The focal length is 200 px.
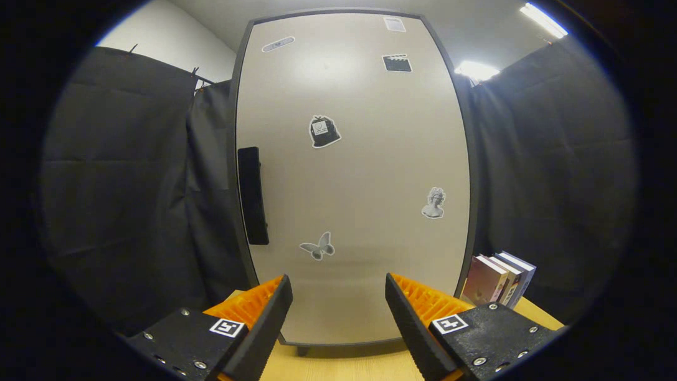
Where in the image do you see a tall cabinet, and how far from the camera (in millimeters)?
(354, 176), 265 millimeters

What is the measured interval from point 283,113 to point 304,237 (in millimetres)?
197

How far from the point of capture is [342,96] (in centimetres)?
25.3

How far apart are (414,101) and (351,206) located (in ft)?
0.64

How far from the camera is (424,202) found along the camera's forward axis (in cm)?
27.0

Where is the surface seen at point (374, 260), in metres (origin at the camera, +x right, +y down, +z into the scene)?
(0.051, 0.117, 0.278)

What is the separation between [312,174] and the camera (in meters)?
0.26

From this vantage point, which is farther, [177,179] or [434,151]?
[177,179]

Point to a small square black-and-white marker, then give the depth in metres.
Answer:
(227, 327), 0.061 metres

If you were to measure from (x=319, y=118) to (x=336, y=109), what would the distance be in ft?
0.09

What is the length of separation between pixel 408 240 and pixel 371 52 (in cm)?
33.5

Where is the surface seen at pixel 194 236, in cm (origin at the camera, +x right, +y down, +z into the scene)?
(-78.1, 28.5, 88.3)

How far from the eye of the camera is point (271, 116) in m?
0.25

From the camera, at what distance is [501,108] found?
0.67 meters

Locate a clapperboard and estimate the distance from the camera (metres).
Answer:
(397, 63), 0.247 metres

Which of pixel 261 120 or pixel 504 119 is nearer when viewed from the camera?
pixel 261 120

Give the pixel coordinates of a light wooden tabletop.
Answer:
(341, 373)

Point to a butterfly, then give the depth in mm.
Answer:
(319, 249), 274 mm

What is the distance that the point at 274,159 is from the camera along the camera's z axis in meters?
0.26

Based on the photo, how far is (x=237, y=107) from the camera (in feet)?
0.82

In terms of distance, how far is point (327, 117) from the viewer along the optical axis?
256mm
